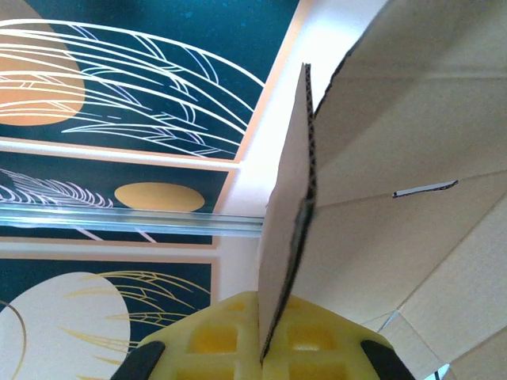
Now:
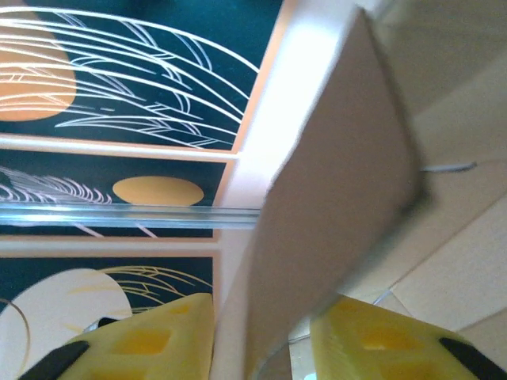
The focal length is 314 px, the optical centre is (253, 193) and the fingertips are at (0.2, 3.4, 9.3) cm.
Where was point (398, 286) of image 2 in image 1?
[406, 307]
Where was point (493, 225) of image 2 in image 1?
[486, 238]
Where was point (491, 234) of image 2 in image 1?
[486, 247]
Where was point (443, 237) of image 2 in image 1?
[443, 253]
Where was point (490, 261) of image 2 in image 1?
[489, 275]
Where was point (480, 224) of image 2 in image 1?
[475, 237]
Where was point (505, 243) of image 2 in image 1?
[500, 255]
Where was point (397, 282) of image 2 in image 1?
[404, 302]
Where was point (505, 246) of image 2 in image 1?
[500, 258]
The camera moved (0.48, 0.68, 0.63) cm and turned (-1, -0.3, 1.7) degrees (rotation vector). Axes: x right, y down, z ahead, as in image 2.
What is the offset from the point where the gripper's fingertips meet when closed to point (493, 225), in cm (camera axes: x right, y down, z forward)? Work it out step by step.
Same point in image 1: (486, 238)
Lens distortion: small
Without the rotation = (486, 238) rotated by (1, 0.3, -1.7) degrees = (489, 226)
Shift in x = 489 - 493 = -4 px, too small to triangulate
Depth by eye ≈ 19.7 cm
Right of the camera ≈ 15.3 cm
Down from the camera ≈ 2.0 cm
From the fingertips = (right, down, depth) - fingertips = (15.3, 2.0, 19.7) - (0.2, 3.4, 9.3) = (15.1, -1.4, 10.4) cm
Between the fingers? no
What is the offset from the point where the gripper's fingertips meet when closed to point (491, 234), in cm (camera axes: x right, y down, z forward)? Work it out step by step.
Same point in image 1: (486, 247)
Lens distortion: small
Without the rotation = (486, 247) rotated by (1, 0.3, -1.7) degrees = (489, 235)
Shift in x = 489 - 491 = -2 px, too small to triangulate
Depth by eye ≈ 19.8 cm
Right of the camera ≈ 15.2 cm
Down from the camera ≈ 2.6 cm
From the fingertips = (right, down, depth) - fingertips = (15.2, 2.6, 19.8) - (0.2, 3.4, 9.3) = (15.0, -0.8, 10.5) cm
Between the fingers? no
